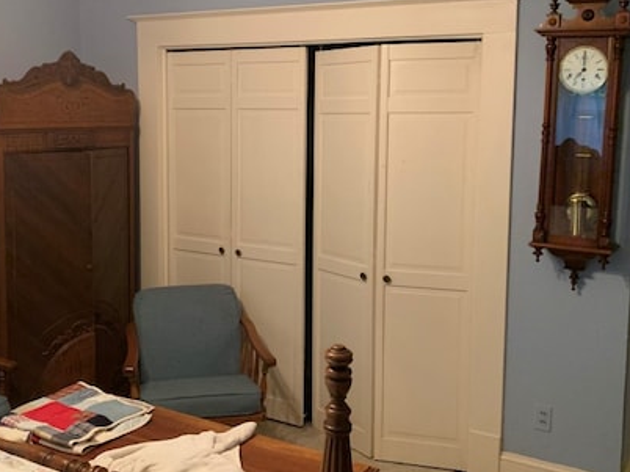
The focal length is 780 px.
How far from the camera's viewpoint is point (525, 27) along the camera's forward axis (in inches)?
125

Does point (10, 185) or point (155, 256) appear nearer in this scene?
point (10, 185)

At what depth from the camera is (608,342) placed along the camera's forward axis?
3.21 m

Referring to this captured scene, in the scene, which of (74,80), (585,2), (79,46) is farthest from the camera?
(79,46)

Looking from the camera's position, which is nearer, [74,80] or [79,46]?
[74,80]

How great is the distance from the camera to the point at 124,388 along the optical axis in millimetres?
3978

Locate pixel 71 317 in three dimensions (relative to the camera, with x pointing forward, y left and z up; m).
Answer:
(3.62, 1.15, -0.39)

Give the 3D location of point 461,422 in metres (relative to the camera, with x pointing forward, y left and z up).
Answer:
(3.60, -0.65, -0.84)

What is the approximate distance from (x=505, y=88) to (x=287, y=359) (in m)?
1.72

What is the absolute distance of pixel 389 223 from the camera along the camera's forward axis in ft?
11.7

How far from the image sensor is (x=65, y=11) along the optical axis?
13.3ft

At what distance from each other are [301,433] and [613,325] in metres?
1.59

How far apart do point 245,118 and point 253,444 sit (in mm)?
1945

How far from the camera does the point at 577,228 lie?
10.4ft

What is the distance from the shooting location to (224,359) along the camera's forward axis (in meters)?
3.76

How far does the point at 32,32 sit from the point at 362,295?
2148mm

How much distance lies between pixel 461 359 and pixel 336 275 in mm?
702

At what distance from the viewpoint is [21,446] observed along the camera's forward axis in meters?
2.15

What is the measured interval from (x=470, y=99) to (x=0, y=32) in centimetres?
228

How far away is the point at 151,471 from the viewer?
2.13 metres

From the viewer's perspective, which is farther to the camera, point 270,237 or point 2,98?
point 270,237

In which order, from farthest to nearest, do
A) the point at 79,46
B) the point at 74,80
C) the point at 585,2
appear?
the point at 79,46, the point at 74,80, the point at 585,2

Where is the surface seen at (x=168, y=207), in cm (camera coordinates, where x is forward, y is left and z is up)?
(416, 80, 15)
